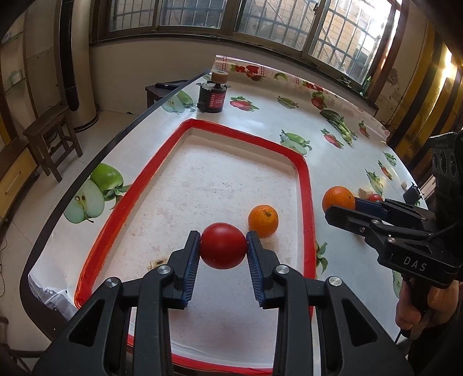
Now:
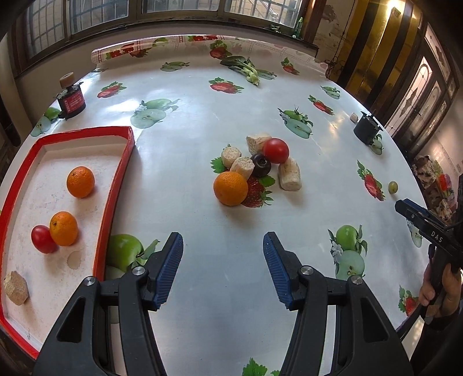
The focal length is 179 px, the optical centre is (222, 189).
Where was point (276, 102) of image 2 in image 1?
[362, 162]
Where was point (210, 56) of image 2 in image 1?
[311, 103]
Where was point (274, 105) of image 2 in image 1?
[362, 165]
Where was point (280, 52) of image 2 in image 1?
[360, 115]
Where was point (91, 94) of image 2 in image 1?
hidden
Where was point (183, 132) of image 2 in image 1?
[322, 171]
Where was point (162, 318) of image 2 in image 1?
hidden
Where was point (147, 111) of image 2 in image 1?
[291, 142]
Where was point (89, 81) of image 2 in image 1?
hidden
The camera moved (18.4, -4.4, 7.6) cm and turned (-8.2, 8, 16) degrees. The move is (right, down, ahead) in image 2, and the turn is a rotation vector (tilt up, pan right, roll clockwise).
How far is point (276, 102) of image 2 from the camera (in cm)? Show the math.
Same point in image 1: (362, 162)
Lens distortion: too large to triangulate
Depth: about 34.2 cm
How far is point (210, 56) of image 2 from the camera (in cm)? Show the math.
Same point in image 1: (311, 103)
Lens distortion: too large to triangulate
Depth: about 45.9 cm
